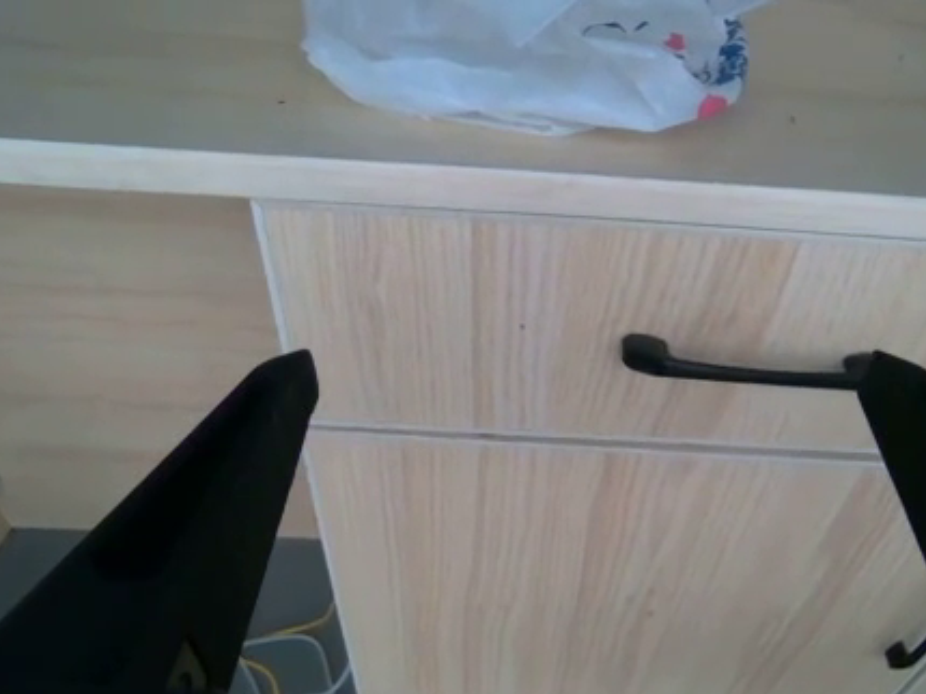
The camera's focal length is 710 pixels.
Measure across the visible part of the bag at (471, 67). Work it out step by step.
Actual span ≈ 18.9 cm
Endpoints: (317, 67), (746, 67)
Span in the image = 746 - 317 = 429 px
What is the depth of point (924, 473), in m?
0.11
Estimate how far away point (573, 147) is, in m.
0.28
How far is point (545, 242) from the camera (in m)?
0.28
